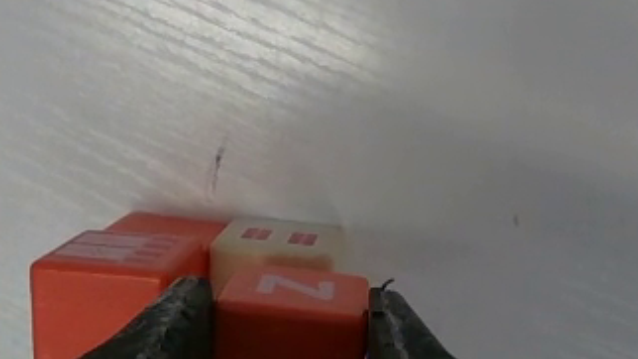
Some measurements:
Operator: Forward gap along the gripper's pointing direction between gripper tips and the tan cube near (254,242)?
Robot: 3.3 cm.
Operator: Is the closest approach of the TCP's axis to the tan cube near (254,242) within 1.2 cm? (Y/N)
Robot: N
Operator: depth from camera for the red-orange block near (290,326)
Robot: It's roughly 14.5 cm from the lens.
